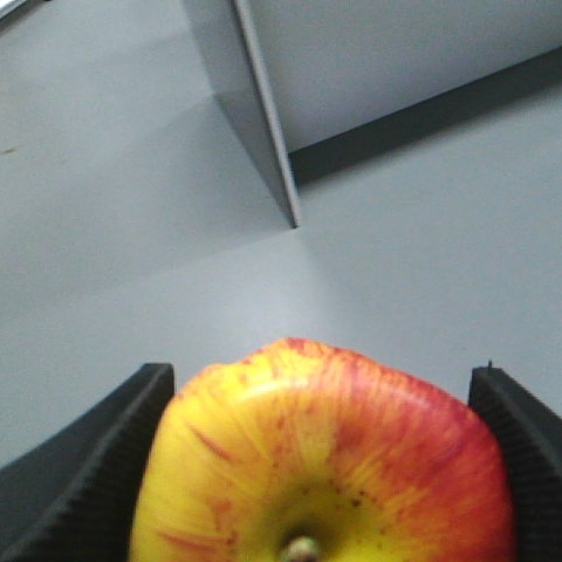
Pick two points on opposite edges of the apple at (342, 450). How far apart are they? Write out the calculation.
True size ≈ 5.0 cm
Endpoints: (151, 450), (499, 450)
Apparent size = 499 − 151 = 348 px
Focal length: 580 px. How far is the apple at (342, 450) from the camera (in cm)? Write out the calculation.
Depth = focal length × true size ÷ apparent size = 580 × 5.0 ÷ 348 = 8.3 cm
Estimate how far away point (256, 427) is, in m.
0.09
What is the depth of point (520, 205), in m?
1.51
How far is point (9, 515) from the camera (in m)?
0.07
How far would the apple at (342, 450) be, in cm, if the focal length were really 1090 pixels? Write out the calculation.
Depth = focal length × true size ÷ apparent size = 1090 × 5.0 ÷ 348 = 15.7 cm
